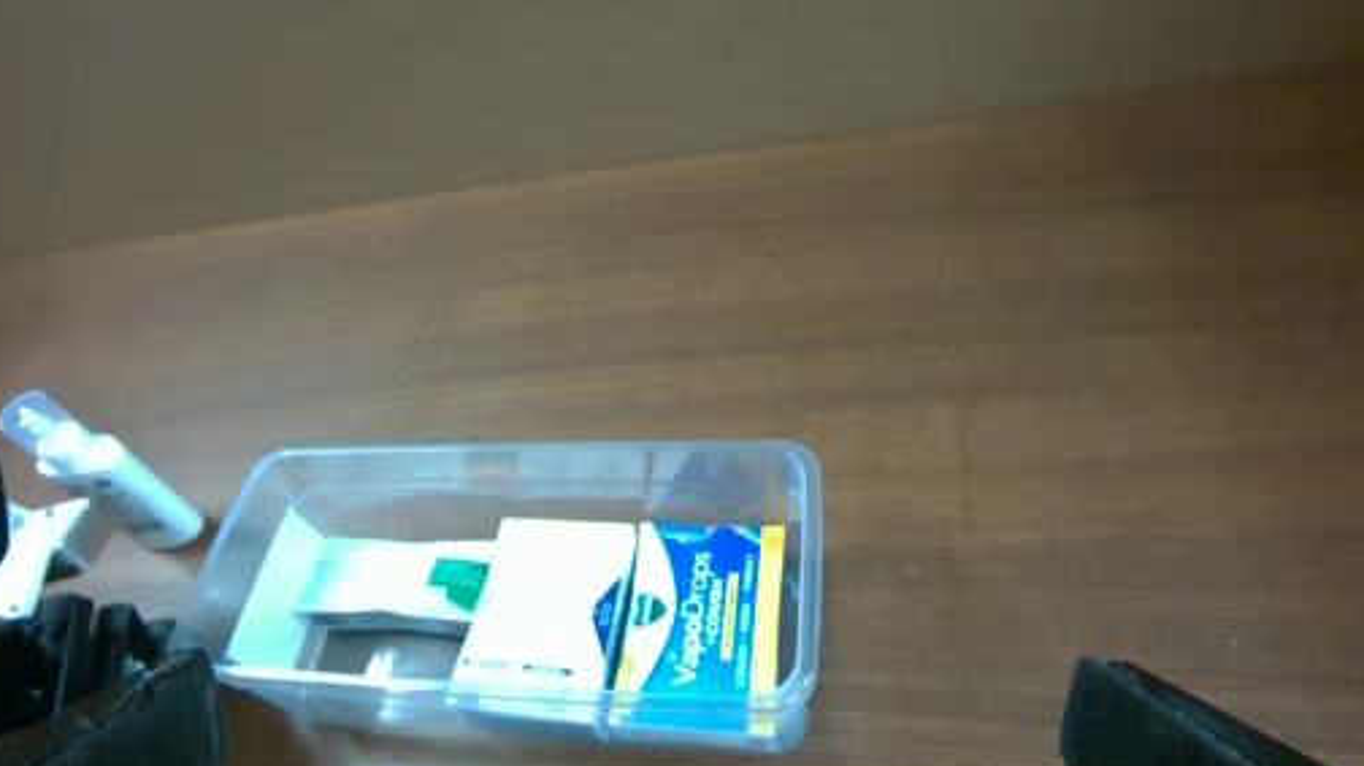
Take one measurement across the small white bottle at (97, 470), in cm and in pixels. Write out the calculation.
Real span ≈ 13.7 cm
Edge pixels: (8, 406), (193, 539)
Span in pixels = sqrt((193 - 8)^2 + (539 - 406)^2) = 228 px
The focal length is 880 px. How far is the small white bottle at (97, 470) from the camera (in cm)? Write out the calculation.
Distance = focal length * real span / span in pixels = 880 * 13.7 / 228 = 52.9 cm
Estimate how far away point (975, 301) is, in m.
0.586
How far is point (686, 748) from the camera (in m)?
0.436
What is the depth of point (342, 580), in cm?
50.8
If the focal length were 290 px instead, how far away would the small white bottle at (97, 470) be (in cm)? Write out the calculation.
Distance = focal length * real span / span in pixels = 290 * 13.7 / 228 = 17.4 cm
